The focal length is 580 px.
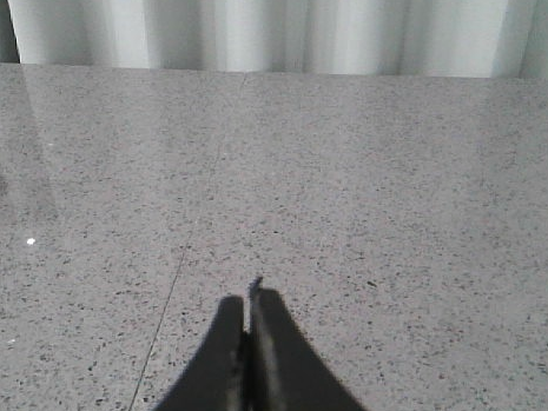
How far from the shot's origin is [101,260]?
382 millimetres

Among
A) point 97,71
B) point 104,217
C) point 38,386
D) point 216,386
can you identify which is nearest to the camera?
point 216,386

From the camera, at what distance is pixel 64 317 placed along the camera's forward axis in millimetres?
337

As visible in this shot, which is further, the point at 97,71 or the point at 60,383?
the point at 97,71

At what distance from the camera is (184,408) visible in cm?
7.6

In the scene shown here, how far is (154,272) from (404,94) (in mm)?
366

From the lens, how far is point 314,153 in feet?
1.666

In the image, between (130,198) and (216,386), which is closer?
(216,386)

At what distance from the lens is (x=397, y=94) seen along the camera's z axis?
62.2 cm

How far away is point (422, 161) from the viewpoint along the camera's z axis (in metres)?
0.495

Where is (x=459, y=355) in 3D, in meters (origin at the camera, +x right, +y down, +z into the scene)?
(0.098, 0.079, 0.317)

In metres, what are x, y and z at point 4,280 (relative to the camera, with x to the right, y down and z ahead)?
(-0.172, 0.048, 0.364)

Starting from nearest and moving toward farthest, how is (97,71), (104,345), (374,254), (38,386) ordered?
(38,386), (104,345), (374,254), (97,71)

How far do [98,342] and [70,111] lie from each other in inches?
13.34

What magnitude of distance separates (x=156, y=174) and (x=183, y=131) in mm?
86

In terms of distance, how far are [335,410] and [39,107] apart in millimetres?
597

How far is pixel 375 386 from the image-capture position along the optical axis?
0.978ft

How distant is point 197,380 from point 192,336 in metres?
0.250

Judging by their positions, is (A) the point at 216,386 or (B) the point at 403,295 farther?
(B) the point at 403,295

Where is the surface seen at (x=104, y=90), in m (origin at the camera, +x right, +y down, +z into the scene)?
(-0.192, -0.130, 0.640)

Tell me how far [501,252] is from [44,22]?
54.7 cm

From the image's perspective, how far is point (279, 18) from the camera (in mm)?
654

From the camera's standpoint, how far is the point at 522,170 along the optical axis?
0.483 meters
